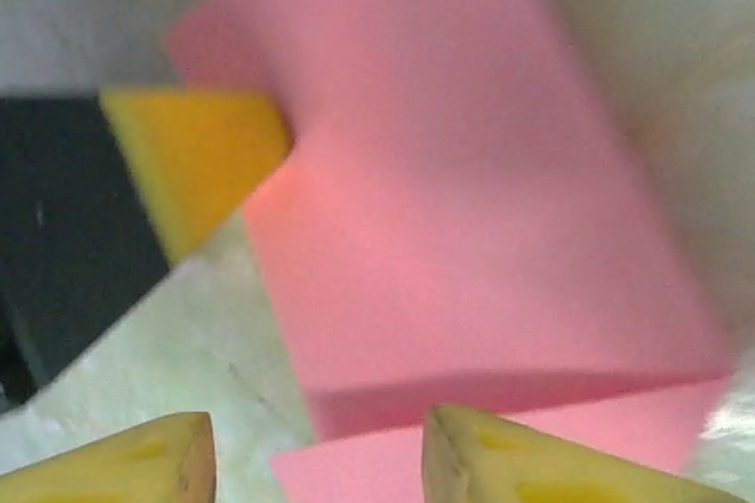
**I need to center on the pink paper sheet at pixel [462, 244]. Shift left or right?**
Right.

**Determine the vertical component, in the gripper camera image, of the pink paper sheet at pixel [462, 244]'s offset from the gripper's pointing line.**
Up 5 mm.

